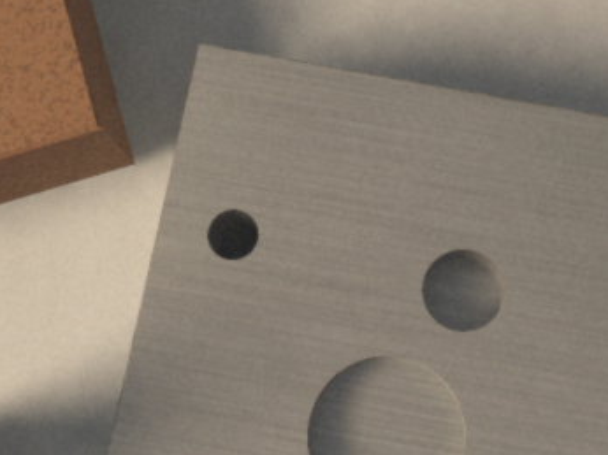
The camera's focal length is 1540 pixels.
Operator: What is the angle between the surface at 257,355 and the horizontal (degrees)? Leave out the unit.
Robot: 0
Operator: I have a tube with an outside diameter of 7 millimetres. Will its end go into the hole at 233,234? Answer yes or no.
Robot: Yes.
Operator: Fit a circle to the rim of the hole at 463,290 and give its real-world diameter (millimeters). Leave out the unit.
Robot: 16
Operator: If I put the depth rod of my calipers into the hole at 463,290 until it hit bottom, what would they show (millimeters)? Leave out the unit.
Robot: 12
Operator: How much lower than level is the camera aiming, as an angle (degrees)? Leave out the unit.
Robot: 80
